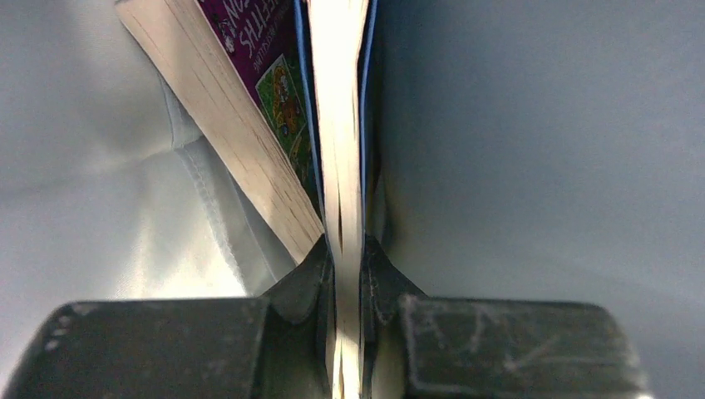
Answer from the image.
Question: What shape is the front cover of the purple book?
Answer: It looks rectangular, though only part of it is visible.

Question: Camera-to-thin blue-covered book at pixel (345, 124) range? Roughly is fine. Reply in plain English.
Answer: 9 cm.

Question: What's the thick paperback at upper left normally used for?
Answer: It's used for reading.

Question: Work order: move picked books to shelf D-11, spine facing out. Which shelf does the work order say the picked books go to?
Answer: They go to shelf D-11.

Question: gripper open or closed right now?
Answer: Closed on a thin book

